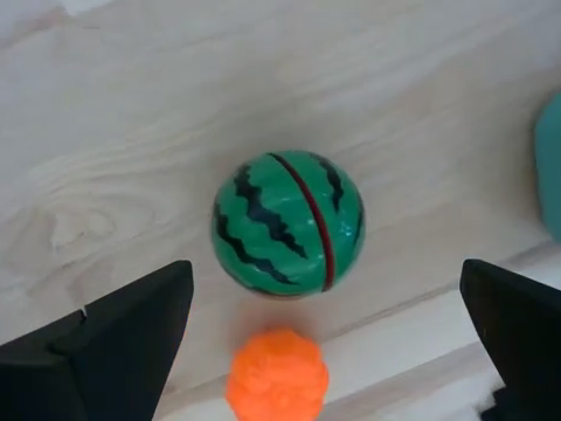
axial distance tip to the watermelon ball near (286, 229): 2.4 cm
left-right and up-down from the gripper axis to the orange ball near (278, 378): left: 1.8 cm and down: 7.4 cm
fingertip-to-watermelon ball near (286, 229) lateral offset: left: 1.3 cm
the orange ball near (278, 378) forward separation from the fingertips along the tool axis: 4.0 cm
